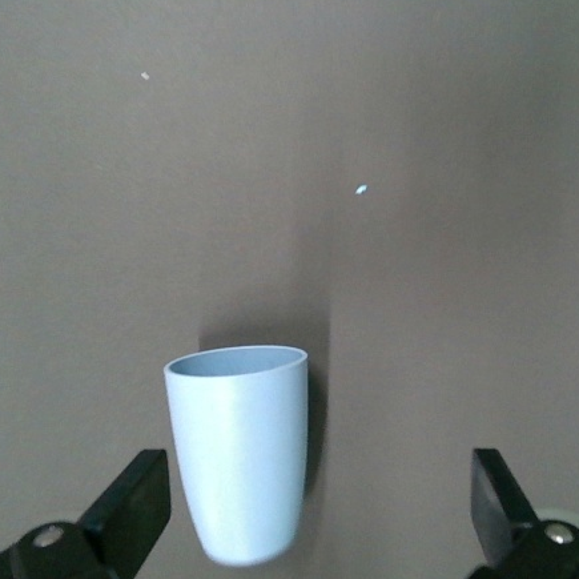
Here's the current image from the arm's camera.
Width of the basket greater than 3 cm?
Basket not visible
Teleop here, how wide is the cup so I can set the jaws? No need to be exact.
7 cm
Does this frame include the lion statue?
No
